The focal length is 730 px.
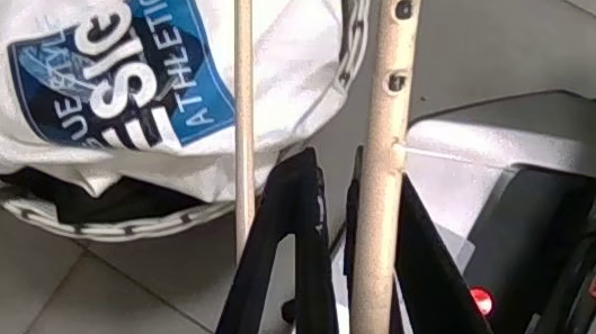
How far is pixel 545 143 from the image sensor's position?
0.656 metres

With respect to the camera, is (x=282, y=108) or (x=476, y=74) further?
(x=476, y=74)

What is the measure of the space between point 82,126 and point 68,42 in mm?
81

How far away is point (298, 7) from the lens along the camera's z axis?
532mm

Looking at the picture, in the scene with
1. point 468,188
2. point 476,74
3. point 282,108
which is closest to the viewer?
point 282,108

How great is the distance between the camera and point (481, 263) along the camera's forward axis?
24.49 inches

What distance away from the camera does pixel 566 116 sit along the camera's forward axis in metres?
0.673

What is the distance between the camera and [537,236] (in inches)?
24.86

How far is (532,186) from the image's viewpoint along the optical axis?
2.107 ft

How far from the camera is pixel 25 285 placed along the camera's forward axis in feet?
2.790

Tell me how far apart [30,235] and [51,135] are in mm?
426

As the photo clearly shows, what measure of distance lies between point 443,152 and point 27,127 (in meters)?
0.346

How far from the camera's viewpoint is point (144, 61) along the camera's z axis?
0.495 metres

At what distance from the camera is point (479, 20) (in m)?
0.973

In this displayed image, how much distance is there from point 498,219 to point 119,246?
1.485 ft

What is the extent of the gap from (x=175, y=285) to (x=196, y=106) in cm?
41.6

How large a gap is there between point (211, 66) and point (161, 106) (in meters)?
0.049

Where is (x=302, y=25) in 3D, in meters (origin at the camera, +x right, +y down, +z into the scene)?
(0.002, -0.100, 0.524)

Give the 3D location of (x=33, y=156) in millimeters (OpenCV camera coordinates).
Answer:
(-180, -7, 490)

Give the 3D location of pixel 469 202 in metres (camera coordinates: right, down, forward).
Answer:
(0.145, 0.031, 0.634)

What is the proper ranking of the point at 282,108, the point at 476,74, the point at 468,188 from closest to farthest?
the point at 282,108, the point at 468,188, the point at 476,74

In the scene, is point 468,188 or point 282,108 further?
point 468,188
